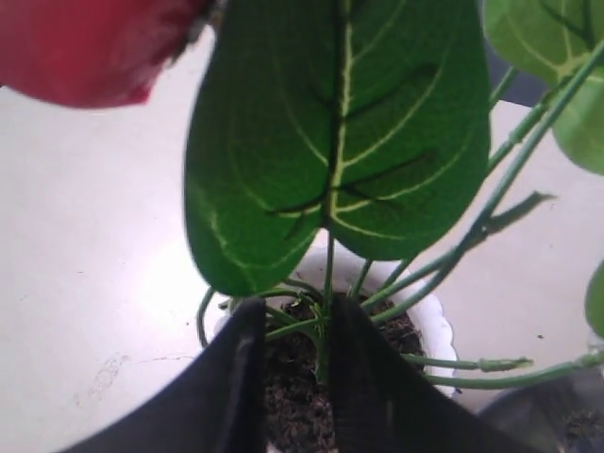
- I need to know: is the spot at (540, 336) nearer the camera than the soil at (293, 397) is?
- No.
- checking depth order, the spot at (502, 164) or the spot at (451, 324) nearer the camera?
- The spot at (451, 324).
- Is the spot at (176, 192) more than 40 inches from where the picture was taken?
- No.
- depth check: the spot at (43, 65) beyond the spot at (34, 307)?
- No.
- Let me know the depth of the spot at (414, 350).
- 9.9 inches.
